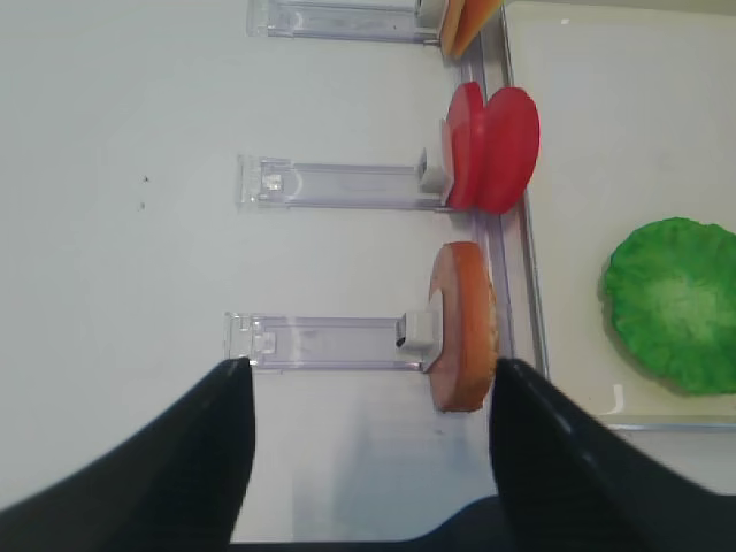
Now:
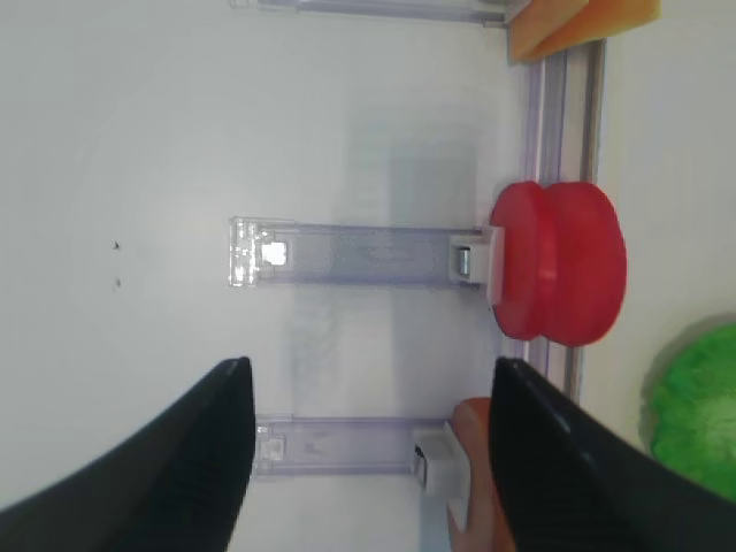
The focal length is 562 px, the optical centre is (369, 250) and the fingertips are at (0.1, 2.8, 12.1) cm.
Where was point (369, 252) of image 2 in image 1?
[348, 185]
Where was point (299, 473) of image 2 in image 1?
[290, 369]
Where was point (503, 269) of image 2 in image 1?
[451, 153]
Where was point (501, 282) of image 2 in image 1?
[452, 163]
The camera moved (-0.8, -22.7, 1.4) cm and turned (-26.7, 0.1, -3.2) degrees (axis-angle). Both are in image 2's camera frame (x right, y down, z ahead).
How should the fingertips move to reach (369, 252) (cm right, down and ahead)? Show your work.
Match in image 1: (348, 185)
Lens distortion: small
Without the rotation = (348, 185) rotated by (26.7, -0.1, 3.2) degrees = (356, -120)
Disparity in y = -120 - 252 = -372 px
Pixels from centre = -120 - 250 = -370 px
Depth = (focal length * move down - pixels from centre * move ahead) / disparity = (562 * (-22.7) - (-370) * 1.4) / (-372) = (-12757.4 - (-518)) / (-372) = -12239.4 / (-372) = 32.9 cm
Right of the camera = (x - centre x) * depth / focal length = (369 - 369) * 32.9 / 562 = 0.0 cm
Down from the camera = (y - centre y) * depth / focal length = (252 - 250) * 32.9 / 562 = 0.1 cm
From the fingertips = (right, down, depth) - fingertips = (0.0, 0.1, 32.9) - (0.1, 2.8, 12.1) = (-0.1, -2.7, 20.8) cm
Between the fingers? no
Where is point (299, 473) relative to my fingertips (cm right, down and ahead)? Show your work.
Match in image 1: (290, 369)
Lens distortion: small
Without the rotation = (290, 369) rotated by (26.7, -0.1, 3.2) degrees = (289, 97)
Disparity in y = 97 - 473 = -376 px
Pixels from centre = 97 - 250 = -153 px
Depth = (focal length * move down - pixels from centre * move ahead) / disparity = (562 * (-22.7) - (-153) * 1.4) / (-376) = (-12757.4 - (-214.2)) / (-376) = -12543.2 / (-376) = 33.4 cm
Right of the camera = (x - centre x) * depth / focal length = (299 - 369) * 33.4 / 562 = -4.2 cm
Down from the camera = (y - centre y) * depth / focal length = (473 - 250) * 33.4 / 562 = 13.3 cm
From the fingertips = (right, down, depth) - fingertips = (-4.2, 13.3, 33.4) - (0.1, 2.8, 12.1) = (-4.3, 10.5, 21.3) cm
Between the fingers? no
